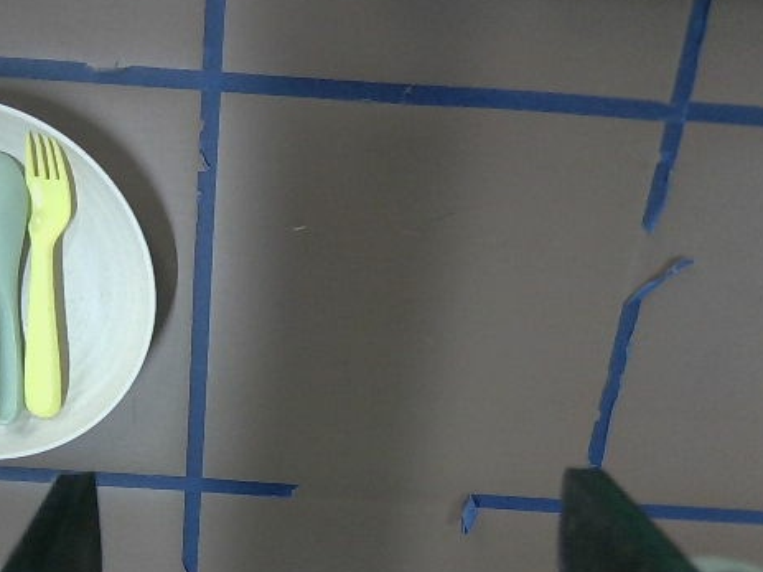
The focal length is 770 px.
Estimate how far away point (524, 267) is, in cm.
42.1
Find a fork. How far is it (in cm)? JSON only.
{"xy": [48, 173], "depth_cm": 39.7}
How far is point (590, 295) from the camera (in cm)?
42.5
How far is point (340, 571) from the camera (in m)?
0.487
